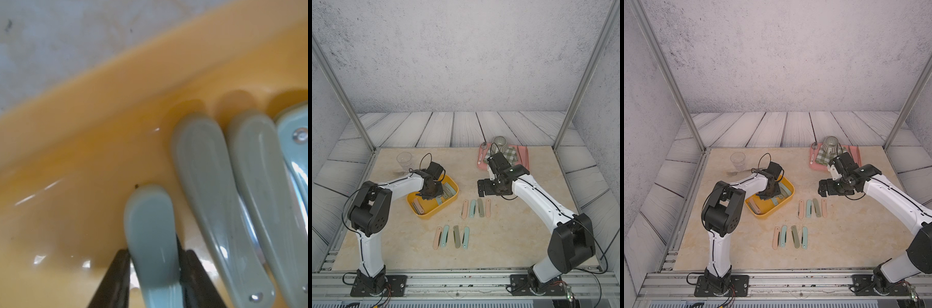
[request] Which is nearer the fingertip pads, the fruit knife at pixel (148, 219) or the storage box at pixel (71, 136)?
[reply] fruit knife
